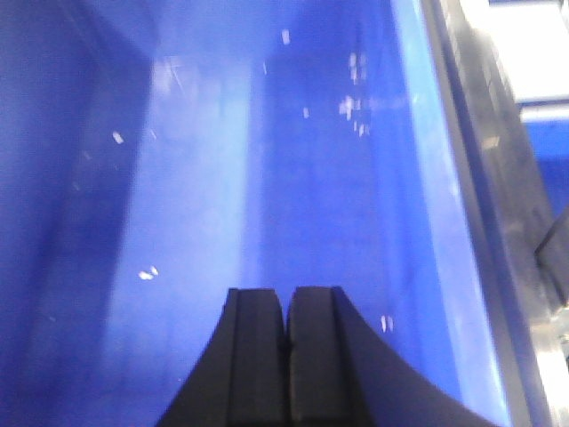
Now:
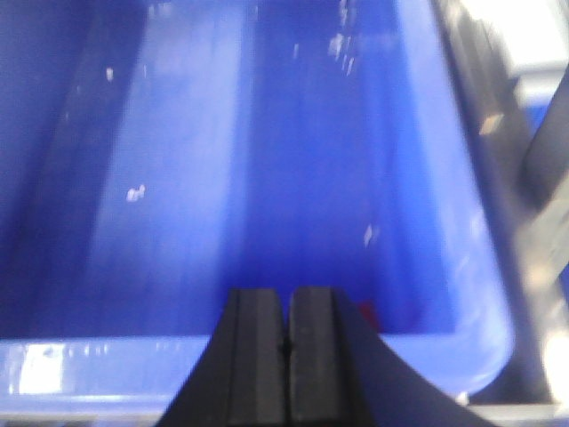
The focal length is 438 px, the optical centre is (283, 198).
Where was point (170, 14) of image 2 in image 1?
[179, 69]
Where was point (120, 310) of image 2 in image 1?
[136, 406]
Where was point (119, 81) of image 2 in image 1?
[127, 147]
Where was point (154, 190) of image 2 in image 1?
[166, 271]
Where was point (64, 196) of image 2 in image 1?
[76, 276]
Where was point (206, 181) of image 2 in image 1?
[219, 260]
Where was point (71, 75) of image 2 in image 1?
[79, 139]
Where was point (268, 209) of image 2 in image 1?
[282, 293]
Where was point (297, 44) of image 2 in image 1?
[306, 107]
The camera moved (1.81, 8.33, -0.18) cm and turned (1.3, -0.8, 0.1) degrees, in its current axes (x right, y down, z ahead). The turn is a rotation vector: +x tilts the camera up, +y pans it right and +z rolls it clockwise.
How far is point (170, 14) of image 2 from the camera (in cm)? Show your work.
Same point in image 1: (179, 69)
Lens distortion: small
With the camera's turn undone = (179, 69) rotated by (-1.3, 0.8, -0.1) degrees = (186, 80)
Shift in y = 80 - 14 = 66 px
Pixels from centre = 80 - 198 = -118 px
Depth = (focal length × move down - pixels from centre × move ahead) / shift = (438 × 8.33 - (-118) × (-0.18)) / 66 = (3648.54 - 21.24) / 66 = 3627.3 / 66 = 55.0 cm
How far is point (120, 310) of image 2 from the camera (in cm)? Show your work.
Same point in image 1: (136, 406)
Lens distortion: small
With the camera's turn undone = (136, 406) rotated by (-1.3, 0.8, -0.1) degrees = (142, 418)
Shift in y = 418 - 310 = 108 px
Pixels from centre = 418 - 198 = 220 px
Depth = (focal length × move down - pixels from centre × move ahead) / shift = (438 × 8.33 - 220 × (-0.18)) / 108 = (3648.54 - (-39.6)) / 108 = 3688.14 / 108 = 34.1 cm
